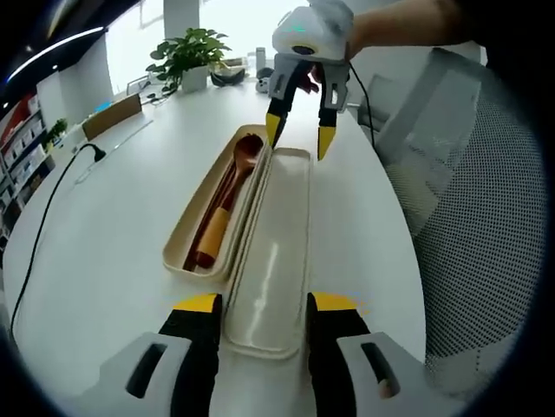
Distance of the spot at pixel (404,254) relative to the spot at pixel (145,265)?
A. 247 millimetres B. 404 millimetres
A.

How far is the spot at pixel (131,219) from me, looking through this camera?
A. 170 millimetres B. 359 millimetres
A.

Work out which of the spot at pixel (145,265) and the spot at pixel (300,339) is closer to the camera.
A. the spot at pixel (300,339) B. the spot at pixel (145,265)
A.

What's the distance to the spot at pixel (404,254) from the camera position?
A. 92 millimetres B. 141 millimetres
B.

